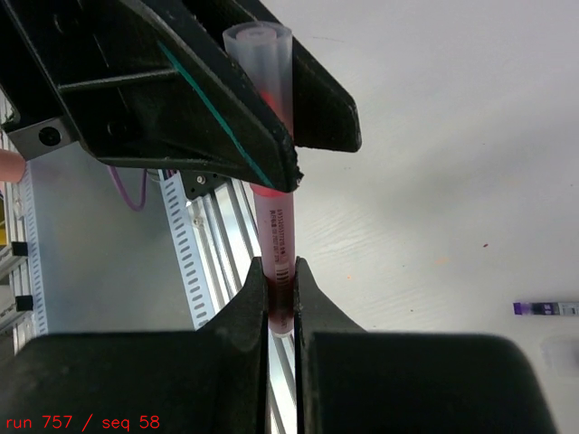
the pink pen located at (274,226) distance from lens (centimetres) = 10.1
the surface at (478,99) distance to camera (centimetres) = 30.7
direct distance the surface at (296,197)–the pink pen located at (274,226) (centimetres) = 28.9
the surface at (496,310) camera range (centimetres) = 28.2
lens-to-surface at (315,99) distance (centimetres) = 8.0
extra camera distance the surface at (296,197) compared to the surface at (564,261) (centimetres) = 12.6
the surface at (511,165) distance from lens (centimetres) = 28.8
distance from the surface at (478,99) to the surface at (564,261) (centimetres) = 14.9
